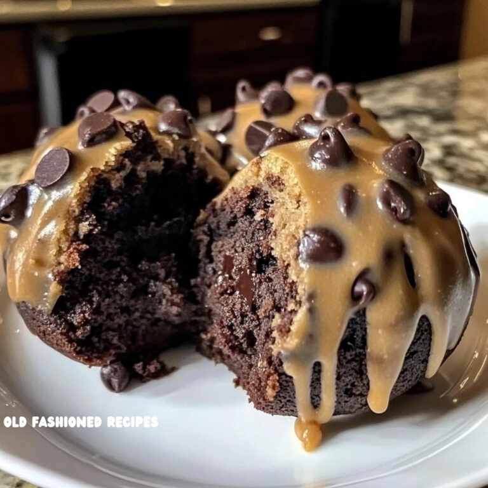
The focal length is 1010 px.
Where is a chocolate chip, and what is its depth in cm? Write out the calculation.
Location: (330, 150)
Edges: (309, 157), (347, 143)
Apparent size = √((347 - 309)² + (157 - 143)²) = 40 px
Physical size ≈ 1.0 cm
Depth = focal length × physical size / apparent size = 1010 × 1.0 / 40 = 25.2 cm
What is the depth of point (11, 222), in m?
0.28
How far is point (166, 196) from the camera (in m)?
0.31
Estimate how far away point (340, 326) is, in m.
0.24
